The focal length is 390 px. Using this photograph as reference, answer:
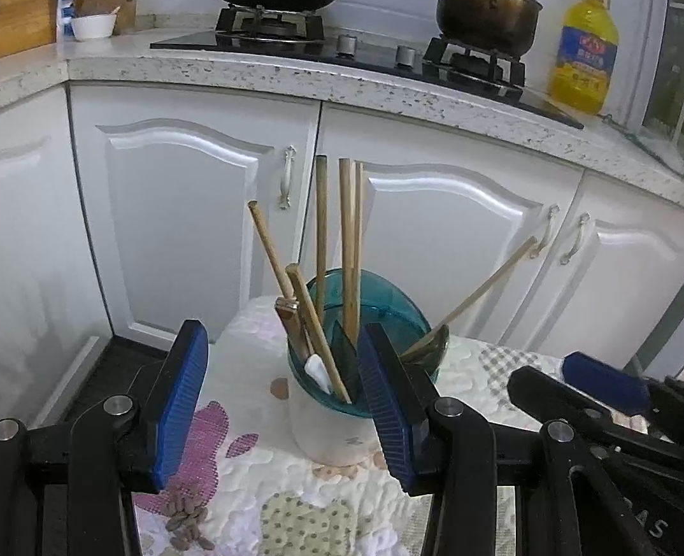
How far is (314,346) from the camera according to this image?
0.216 metres

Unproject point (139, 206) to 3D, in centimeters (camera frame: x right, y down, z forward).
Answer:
(-36.7, -12.8, 63.9)

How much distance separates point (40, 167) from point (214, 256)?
0.360 metres

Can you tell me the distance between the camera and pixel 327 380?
0.259 metres

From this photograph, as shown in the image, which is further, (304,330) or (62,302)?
(62,302)

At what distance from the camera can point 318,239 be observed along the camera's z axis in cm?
28.1

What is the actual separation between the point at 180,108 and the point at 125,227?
0.930 feet

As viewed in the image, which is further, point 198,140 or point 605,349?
point 605,349

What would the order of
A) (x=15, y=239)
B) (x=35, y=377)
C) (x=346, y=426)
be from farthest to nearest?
(x=35, y=377), (x=15, y=239), (x=346, y=426)

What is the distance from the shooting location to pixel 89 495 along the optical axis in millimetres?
50

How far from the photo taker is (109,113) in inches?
20.69

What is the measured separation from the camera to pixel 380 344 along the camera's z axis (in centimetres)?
10.8

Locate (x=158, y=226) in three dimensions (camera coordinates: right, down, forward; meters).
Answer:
(-0.336, -0.092, 0.665)

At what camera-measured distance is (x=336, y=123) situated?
1.742ft

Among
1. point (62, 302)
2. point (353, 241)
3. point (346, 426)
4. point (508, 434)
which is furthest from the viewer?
point (62, 302)

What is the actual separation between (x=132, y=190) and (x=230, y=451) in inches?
20.20

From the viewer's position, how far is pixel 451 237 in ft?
2.079

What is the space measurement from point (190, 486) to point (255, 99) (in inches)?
19.28

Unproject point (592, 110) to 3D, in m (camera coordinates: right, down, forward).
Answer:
(0.702, -0.420, 0.838)

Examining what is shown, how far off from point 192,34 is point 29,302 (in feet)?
2.070

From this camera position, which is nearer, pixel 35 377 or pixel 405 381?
pixel 405 381

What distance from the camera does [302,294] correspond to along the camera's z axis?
6.77 inches

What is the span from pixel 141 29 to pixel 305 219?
31.21 inches
